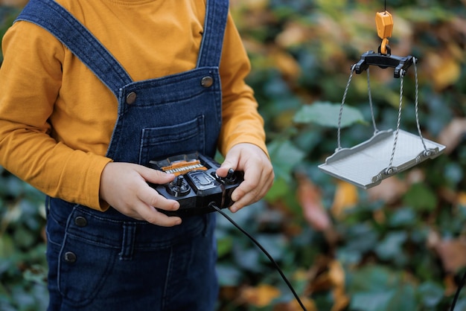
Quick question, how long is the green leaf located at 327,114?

around 11.1 cm

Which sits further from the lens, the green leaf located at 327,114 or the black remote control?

the green leaf

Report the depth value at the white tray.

around 102.8 cm

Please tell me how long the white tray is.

around 14.7 cm

